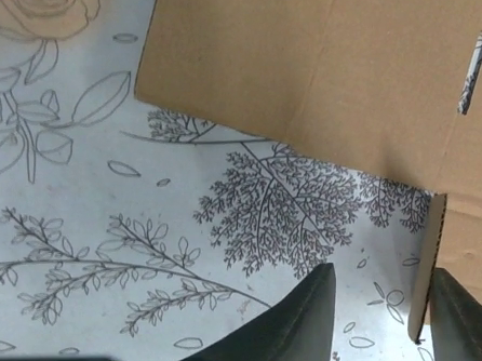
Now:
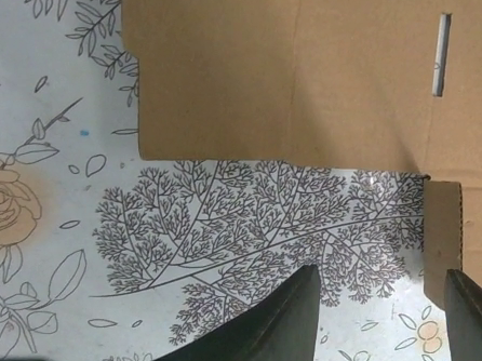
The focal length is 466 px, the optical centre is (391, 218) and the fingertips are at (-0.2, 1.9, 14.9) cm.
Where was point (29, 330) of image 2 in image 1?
[35, 151]
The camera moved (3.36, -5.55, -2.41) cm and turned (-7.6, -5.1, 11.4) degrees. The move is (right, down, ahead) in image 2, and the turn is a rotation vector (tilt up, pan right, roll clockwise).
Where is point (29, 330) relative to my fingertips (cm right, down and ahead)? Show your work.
Match in image 1: (35, 151)
Lens distortion: small
With the camera's turn undone = (35, 151) rotated by (7.6, 5.1, -11.4) degrees = (79, 158)
Parallax in y = 158 - 330 = -172 px
Pixels from centre = 158 - 218 = -60 px
Depth = (focal length * move down - pixels from centre * move ahead) / parallax = (466 * (-5.55) - (-60) * (-2.41)) / (-172) = (-2586.3 - 144.6) / (-172) = -2730.9 / (-172) = 15.9 cm
Right of the camera ~ -12.5 cm
Down from the camera ~ 3.9 cm
From the fingertips = (right, down, depth) - fingertips = (-12.5, 3.9, 15.9) - (-0.2, 1.9, 14.9) = (-12.3, 2.0, 1.0) cm
Would closing now pinch that exact spot? no
